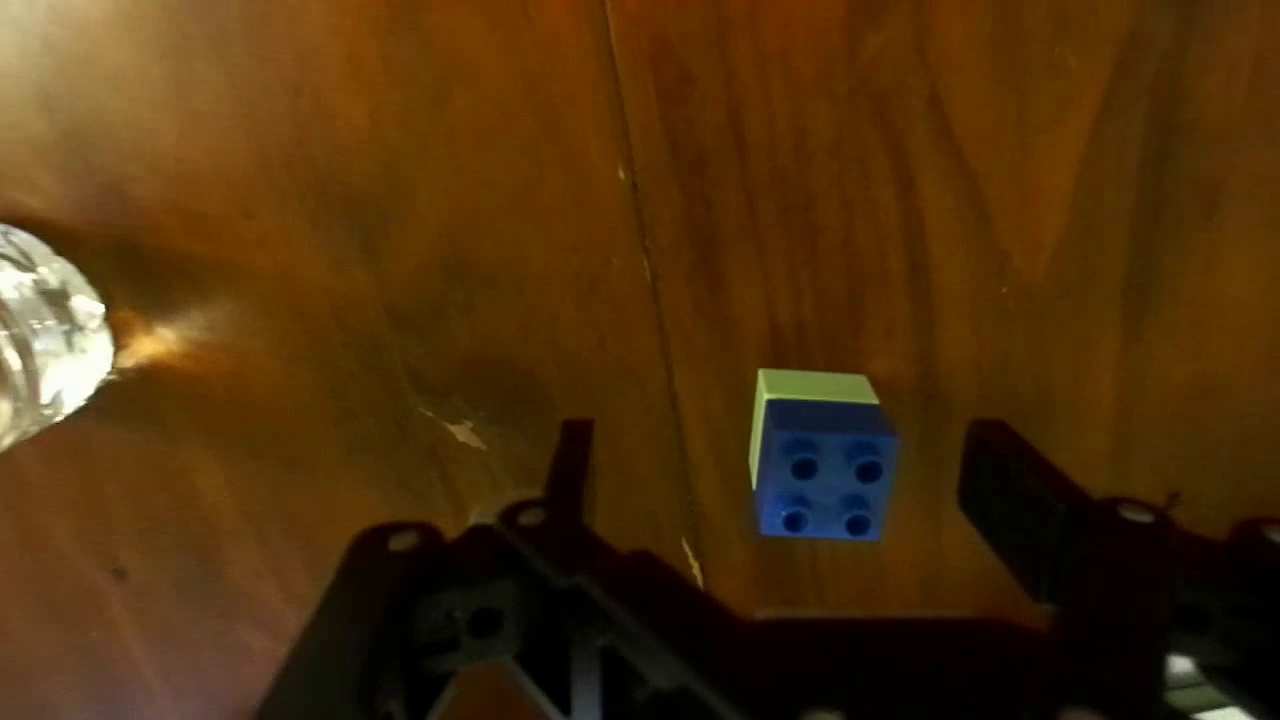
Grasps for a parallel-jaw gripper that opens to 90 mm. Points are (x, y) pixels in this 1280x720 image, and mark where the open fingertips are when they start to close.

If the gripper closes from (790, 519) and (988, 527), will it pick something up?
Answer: No

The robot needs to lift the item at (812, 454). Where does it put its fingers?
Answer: [[714, 428], [903, 436]]

